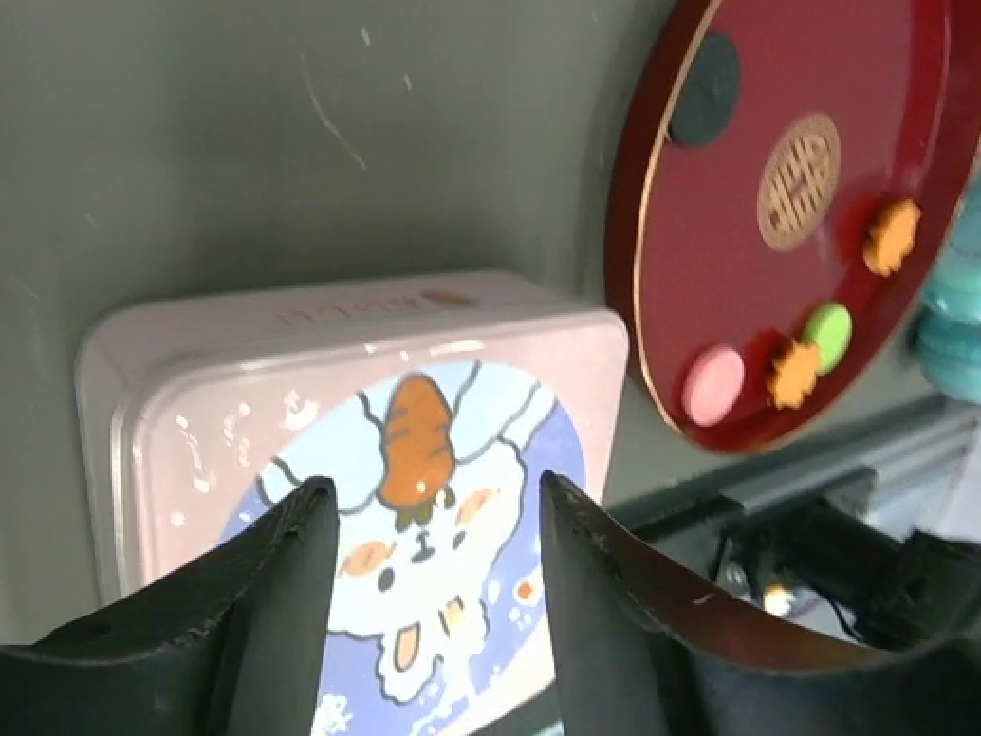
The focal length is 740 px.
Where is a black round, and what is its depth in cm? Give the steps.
Position in the image: (710, 93)
Opposite edges: (690, 144), (731, 41)
Size in the image = √((731 − 690)² + (144 − 41)²) = 111 px
Actual size ≈ 4.4 cm
Depth = focal length × actual size / size in the image = 740 × 4.4 / 111 = 29.3 cm
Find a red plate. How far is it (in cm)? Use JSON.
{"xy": [873, 36], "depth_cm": 38.2}
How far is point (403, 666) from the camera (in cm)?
26.2
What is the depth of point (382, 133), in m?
0.25
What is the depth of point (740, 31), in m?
0.32
